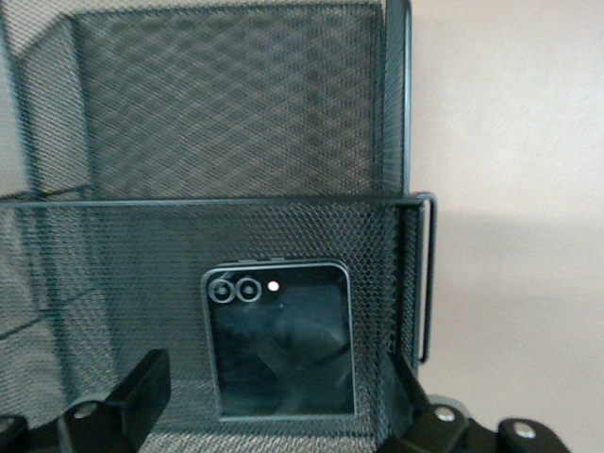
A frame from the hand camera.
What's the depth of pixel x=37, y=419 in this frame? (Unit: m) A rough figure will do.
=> It's about 0.25 metres away.
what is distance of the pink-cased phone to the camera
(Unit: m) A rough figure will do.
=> I can't find the pink-cased phone in this picture.
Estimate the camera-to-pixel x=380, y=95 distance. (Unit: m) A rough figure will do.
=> The depth is 0.28 metres.
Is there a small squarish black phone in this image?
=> yes
